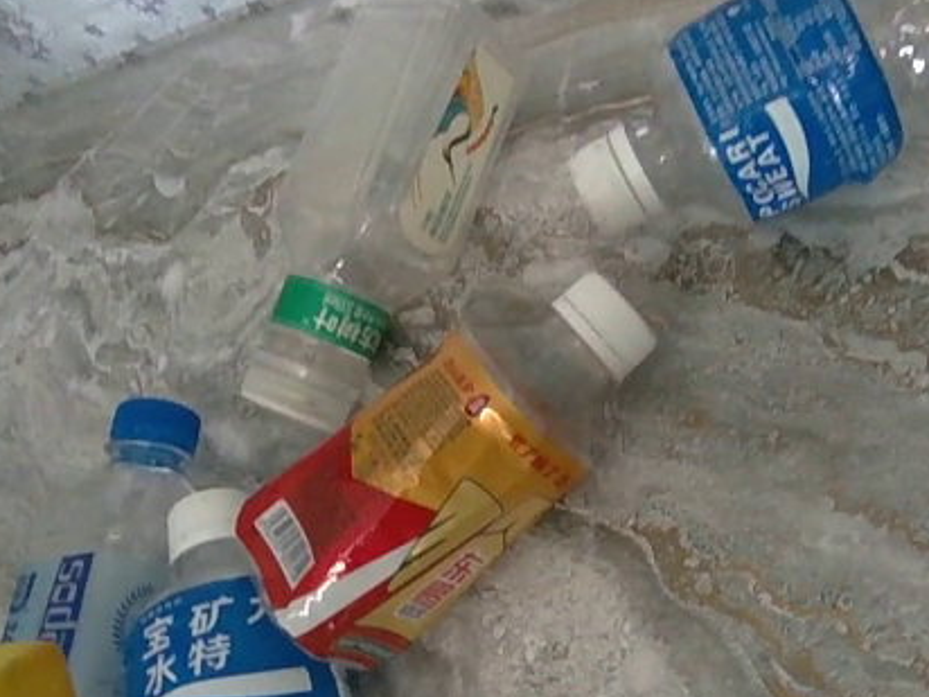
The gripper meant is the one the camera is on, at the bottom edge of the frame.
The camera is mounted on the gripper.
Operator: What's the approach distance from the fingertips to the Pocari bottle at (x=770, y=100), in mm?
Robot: 170
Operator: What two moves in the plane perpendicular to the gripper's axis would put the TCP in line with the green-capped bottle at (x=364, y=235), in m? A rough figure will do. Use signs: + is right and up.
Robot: [-0.05, -0.02]
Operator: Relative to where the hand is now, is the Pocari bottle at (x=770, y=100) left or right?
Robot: right
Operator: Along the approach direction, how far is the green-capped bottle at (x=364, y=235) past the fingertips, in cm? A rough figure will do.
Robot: 22
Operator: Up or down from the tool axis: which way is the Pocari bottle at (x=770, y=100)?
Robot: up
